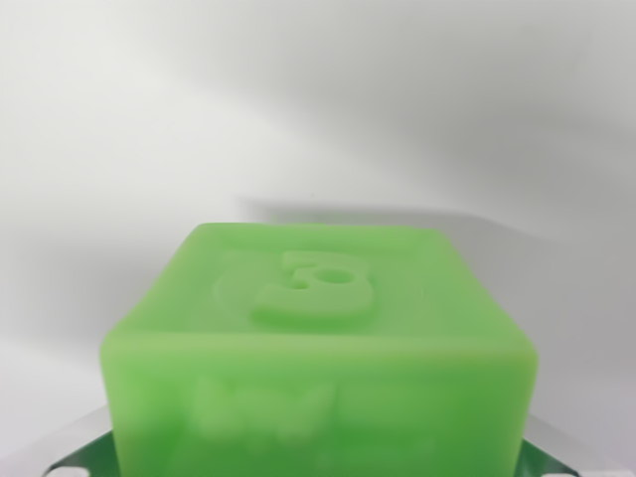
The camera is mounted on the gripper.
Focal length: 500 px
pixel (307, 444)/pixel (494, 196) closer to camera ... pixel (307, 444)
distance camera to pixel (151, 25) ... 12.3 cm
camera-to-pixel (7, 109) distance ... 12.9 cm
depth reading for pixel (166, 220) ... 13.7 cm
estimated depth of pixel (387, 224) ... 13.7 cm
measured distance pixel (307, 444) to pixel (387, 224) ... 7.5 cm
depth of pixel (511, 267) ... 14.0 cm
